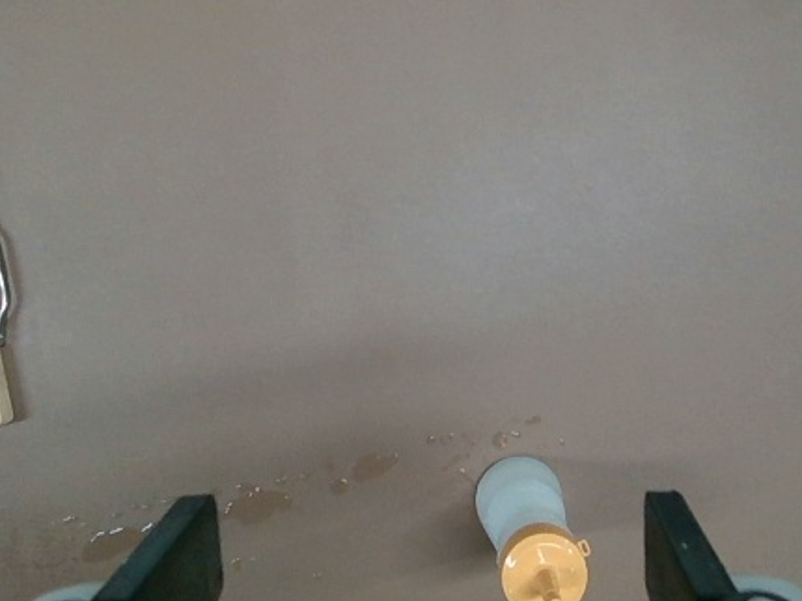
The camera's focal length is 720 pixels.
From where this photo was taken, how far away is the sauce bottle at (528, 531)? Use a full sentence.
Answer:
The z-distance from the camera to the sauce bottle at (528, 531) is 0.452 metres.
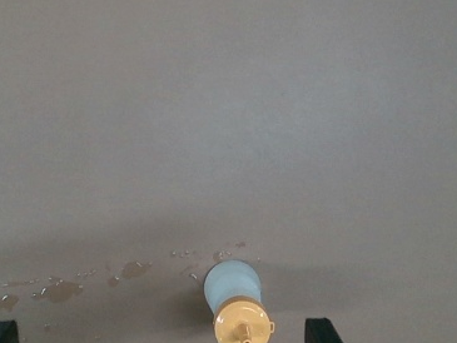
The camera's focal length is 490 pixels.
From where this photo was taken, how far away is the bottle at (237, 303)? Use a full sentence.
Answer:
The z-distance from the camera to the bottle at (237, 303) is 0.467 metres.
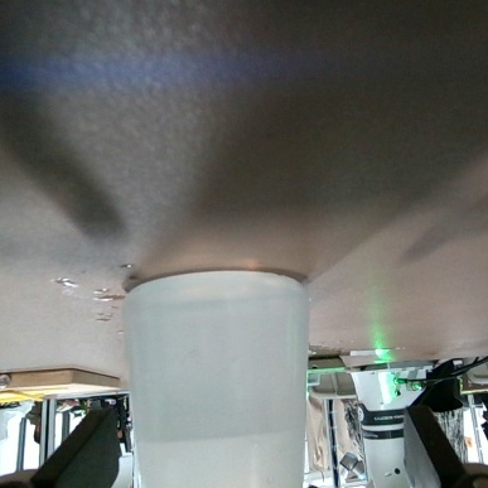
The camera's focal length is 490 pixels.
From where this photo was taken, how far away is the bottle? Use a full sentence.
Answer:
The z-distance from the camera to the bottle is 0.160 metres.
